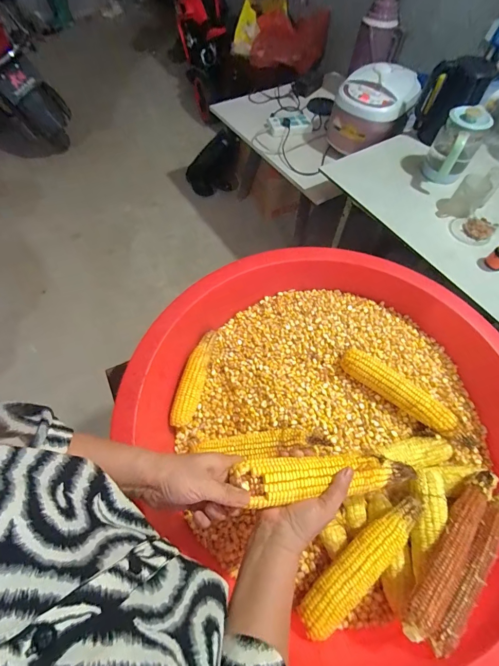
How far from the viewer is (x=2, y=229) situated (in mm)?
1678

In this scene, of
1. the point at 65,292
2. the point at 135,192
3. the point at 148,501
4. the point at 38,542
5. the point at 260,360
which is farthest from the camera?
the point at 135,192

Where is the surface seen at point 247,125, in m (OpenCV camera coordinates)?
(-0.008, -0.915, 1.391)

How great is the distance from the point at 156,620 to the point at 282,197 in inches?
69.90

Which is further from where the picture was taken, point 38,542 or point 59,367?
point 59,367

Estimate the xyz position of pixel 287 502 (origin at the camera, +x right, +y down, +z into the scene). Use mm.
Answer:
(45, 197, 366)

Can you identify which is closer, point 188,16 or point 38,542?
point 38,542

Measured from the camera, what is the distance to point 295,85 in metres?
1.530

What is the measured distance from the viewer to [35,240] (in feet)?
5.512

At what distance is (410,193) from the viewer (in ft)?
3.409

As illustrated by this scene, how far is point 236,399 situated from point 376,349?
0.977 feet

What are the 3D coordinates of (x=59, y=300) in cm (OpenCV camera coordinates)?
(-95.2, -16.2, 158.2)

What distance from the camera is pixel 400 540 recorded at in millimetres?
442

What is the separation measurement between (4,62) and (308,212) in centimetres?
160.9

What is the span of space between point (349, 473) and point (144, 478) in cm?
23.6

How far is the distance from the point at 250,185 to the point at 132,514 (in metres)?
1.845

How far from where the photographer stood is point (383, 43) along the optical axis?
4.232 ft

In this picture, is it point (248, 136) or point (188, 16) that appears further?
point (188, 16)

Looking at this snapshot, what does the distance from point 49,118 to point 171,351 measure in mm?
2002

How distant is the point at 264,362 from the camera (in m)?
0.633

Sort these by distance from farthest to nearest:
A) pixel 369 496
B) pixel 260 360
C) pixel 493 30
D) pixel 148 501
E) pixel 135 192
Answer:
1. pixel 135 192
2. pixel 493 30
3. pixel 260 360
4. pixel 369 496
5. pixel 148 501

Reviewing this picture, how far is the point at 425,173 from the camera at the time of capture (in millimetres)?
1024

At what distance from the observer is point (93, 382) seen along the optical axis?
1.415m
